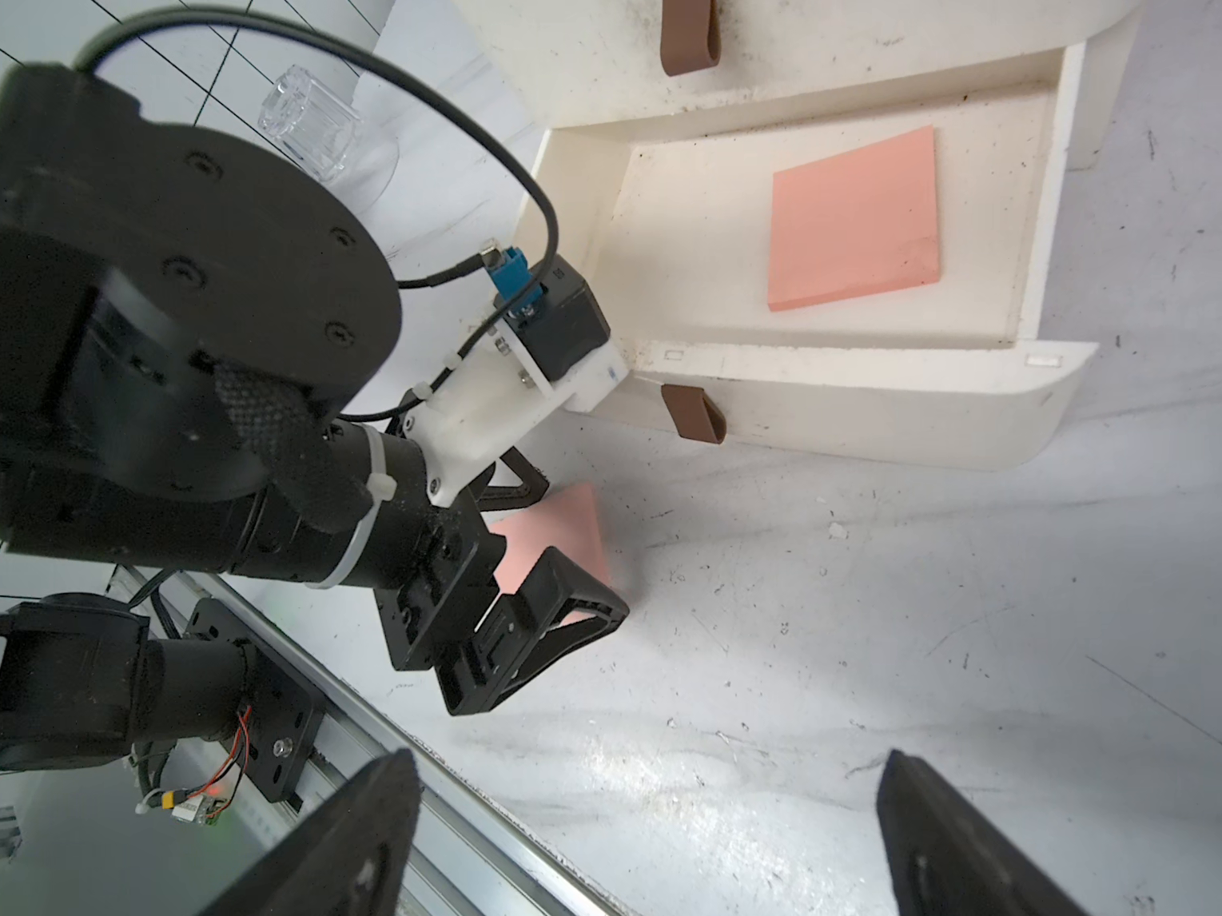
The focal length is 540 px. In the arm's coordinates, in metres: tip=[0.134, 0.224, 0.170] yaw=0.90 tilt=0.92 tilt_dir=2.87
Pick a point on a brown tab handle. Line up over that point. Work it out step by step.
Brown tab handle: at (680, 51)
Spot straight below the gripper: (819, 734)
Error right in the image ≈ -0.003 m
Error up in the image ≈ 0.222 m
Image right, in the arm's axes = (cos(yaw), sin(yaw)) = (cos(0.90), sin(0.90)) = (0.622, 0.783)
Image up, in the arm's axes = (-sin(yaw), cos(yaw)) = (-0.783, 0.622)
Move = error right × image right + error up × image up = -0.003 × (0.622, 0.783) + 0.222 × (-0.783, 0.622) = (-0.176, 0.136) m
Target = tip + move = (0.134, 0.224) + (-0.176, 0.136) = (-0.042, 0.360) m
Distance to move = √((-0.176)² + 0.136²) = 0.222 m
Lined up before the move (within 0.02 m)? 0.222 ≥ 0.02, so no
